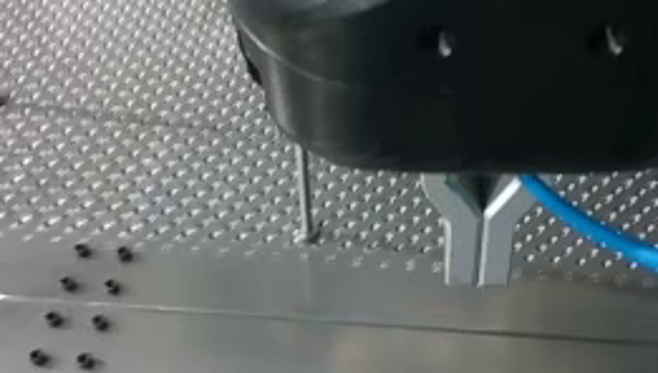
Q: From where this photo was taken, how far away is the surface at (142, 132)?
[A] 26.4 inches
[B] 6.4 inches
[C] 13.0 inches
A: [A] 26.4 inches
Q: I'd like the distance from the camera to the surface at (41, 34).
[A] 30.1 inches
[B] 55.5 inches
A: [A] 30.1 inches
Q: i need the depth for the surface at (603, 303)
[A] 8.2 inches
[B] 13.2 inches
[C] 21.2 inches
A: [C] 21.2 inches
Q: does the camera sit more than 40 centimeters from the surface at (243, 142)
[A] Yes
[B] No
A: [A] Yes
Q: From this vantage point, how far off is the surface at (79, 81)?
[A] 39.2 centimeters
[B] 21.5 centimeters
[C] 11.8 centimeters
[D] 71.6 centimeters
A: [D] 71.6 centimeters
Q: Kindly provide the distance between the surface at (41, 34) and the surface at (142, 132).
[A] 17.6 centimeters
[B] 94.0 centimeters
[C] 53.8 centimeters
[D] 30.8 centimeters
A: [A] 17.6 centimeters
